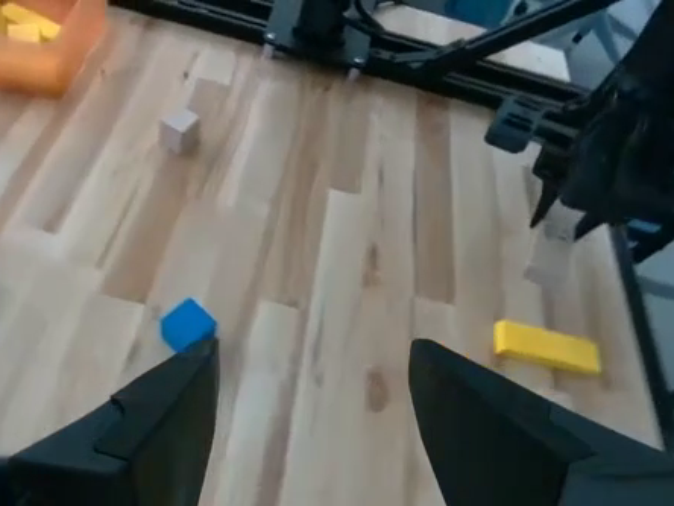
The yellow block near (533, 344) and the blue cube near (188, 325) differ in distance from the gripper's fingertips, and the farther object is the yellow block.
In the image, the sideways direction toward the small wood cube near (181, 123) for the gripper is left.
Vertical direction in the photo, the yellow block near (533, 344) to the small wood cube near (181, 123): up.
